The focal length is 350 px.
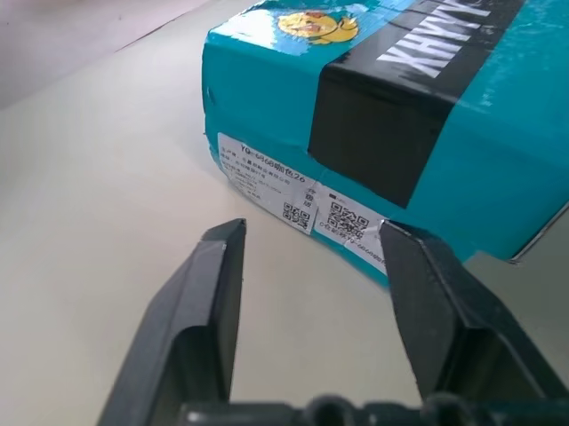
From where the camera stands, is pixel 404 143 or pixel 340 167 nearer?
pixel 404 143

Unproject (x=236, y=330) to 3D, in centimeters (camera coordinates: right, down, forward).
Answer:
(-1.1, 2.7, 8.2)

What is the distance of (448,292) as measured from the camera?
66 millimetres

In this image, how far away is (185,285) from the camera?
0.221ft

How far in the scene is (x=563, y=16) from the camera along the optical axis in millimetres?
134

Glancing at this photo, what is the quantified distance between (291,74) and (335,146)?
3.0 centimetres

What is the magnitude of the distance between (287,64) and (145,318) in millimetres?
94

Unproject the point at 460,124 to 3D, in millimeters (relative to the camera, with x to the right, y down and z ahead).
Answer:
(49, -25, 98)

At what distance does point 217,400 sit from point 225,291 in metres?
0.02

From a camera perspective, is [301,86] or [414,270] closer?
[414,270]

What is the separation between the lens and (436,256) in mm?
75

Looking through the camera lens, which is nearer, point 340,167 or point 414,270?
point 414,270

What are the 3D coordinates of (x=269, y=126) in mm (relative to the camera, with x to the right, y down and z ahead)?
(-6, -36, 142)

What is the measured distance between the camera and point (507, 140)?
3.64 inches

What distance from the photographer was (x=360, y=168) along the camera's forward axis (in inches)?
5.06

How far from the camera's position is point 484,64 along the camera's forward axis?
0.11 m

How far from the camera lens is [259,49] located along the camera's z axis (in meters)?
0.12

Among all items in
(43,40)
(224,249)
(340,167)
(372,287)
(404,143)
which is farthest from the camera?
(43,40)

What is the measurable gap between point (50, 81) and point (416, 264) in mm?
259

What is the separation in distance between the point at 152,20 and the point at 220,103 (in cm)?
18.7

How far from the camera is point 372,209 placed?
0.454 feet

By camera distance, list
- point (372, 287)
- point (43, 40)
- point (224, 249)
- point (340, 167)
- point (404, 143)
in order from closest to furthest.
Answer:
point (224, 249) < point (404, 143) < point (340, 167) < point (372, 287) < point (43, 40)

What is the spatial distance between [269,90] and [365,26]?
0.148ft
